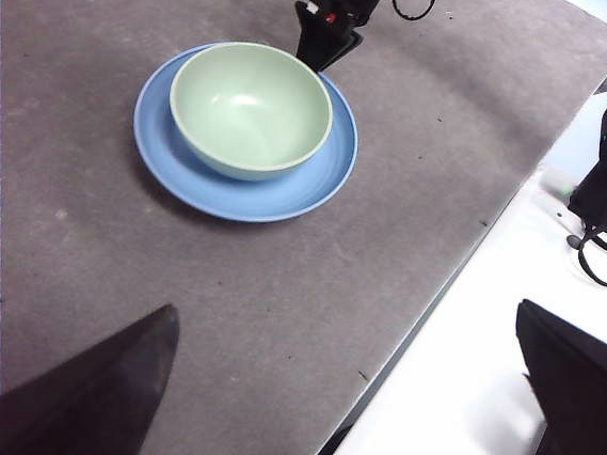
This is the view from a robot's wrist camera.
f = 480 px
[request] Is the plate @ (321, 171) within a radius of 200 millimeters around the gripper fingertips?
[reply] no
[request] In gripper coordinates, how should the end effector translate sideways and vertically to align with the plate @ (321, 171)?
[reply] left 29 millimeters / down 73 millimeters
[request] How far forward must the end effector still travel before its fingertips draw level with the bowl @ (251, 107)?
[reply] 397 millimeters
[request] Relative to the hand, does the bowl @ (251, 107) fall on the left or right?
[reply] left
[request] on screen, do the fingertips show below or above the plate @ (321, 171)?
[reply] below
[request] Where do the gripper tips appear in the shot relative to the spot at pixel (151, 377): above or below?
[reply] above
